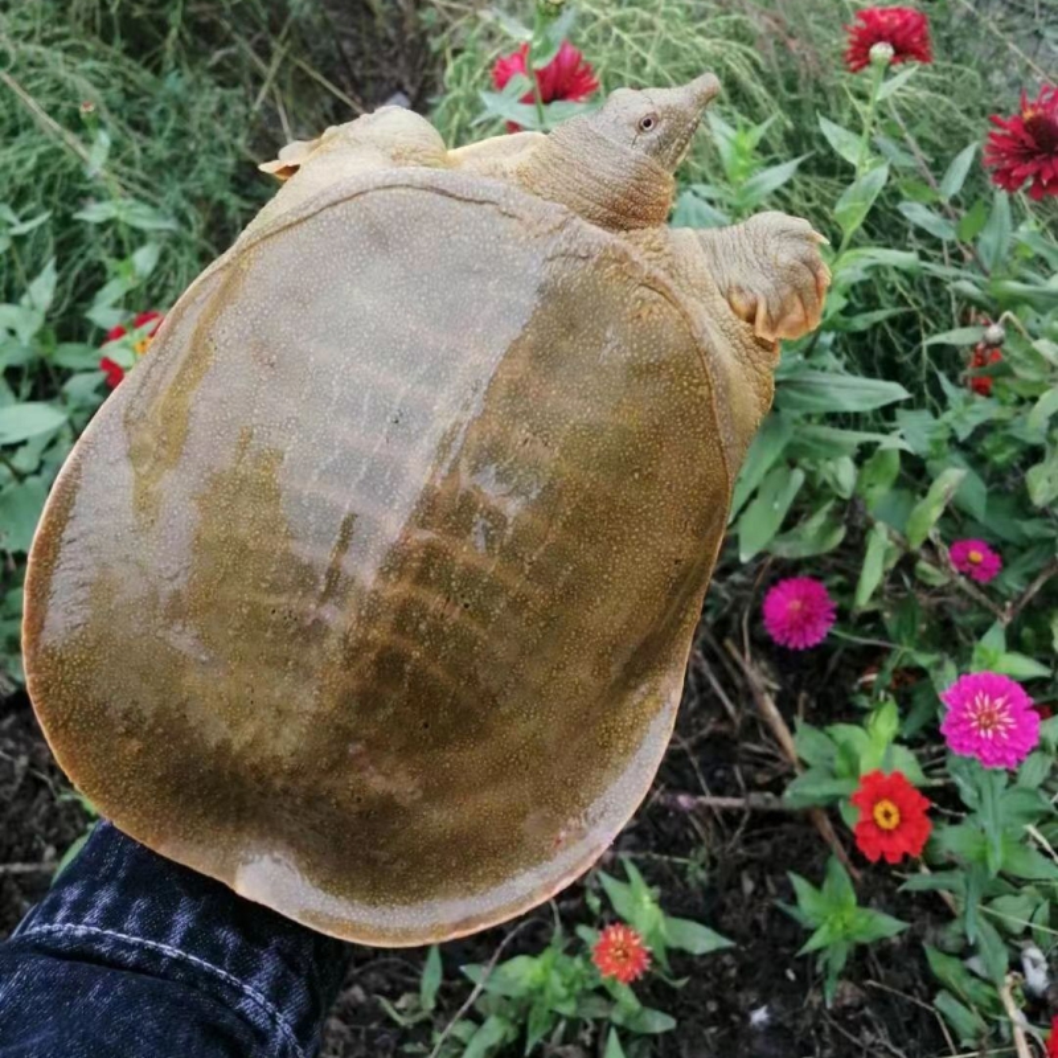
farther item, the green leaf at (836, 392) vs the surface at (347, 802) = green leaf at (836, 392)
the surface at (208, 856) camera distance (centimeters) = 75.3
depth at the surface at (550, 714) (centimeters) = 75.3
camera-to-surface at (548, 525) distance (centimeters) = 72.1
